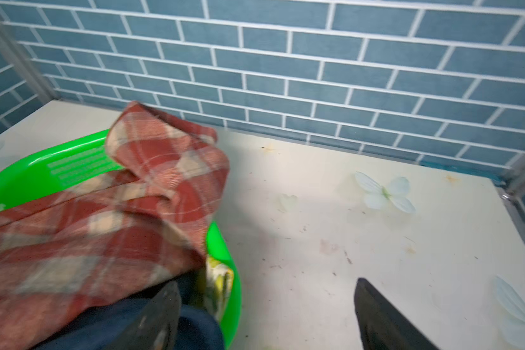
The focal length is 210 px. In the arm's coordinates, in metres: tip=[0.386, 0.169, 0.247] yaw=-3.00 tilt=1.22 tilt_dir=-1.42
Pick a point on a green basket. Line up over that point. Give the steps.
Green basket: at (69, 163)
Where the gripper would land: (263, 347)
Error right in the image ≈ -0.320 m
Error up in the image ≈ 0.220 m
Image right, in the arm's axes = (cos(yaw), sin(yaw)) = (cos(-3.00), sin(-3.00)) = (-0.990, -0.141)
Image up, in the arm's axes = (-sin(yaw), cos(yaw)) = (0.141, -0.990)
Move = error right × image right + error up × image up = -0.320 × (-0.990, -0.141) + 0.220 × (0.141, -0.990) = (0.348, -0.173) m
New position = tip + move = (0.386, 0.169) + (0.348, -0.173) = (0.734, -0.004) m
Distance to move = √(0.348² + (-0.173)²) = 0.389 m
Already lined up (within 0.02 m)? 0.389 ≥ 0.02, so no
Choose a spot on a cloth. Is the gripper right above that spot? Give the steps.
Cloth: at (56, 256)
Where the gripper would land: (263, 347)
Error right in the image ≈ -0.190 m
Error up in the image ≈ 0.051 m
Image right, in the arm's axes = (cos(yaw), sin(yaw)) = (cos(-3.00), sin(-3.00)) = (-0.990, -0.141)
Image up, in the arm's axes = (-sin(yaw), cos(yaw)) = (0.141, -0.990)
Move = error right × image right + error up × image up = -0.190 × (-0.990, -0.141) + 0.051 × (0.141, -0.990) = (0.195, -0.024) m
New position = tip + move = (0.386, 0.169) + (0.195, -0.024) = (0.581, 0.145) m
Distance to move = √(0.195² + (-0.024)²) = 0.196 m
Lined up (within 0.02 m)? 0.196 ≥ 0.02, so no
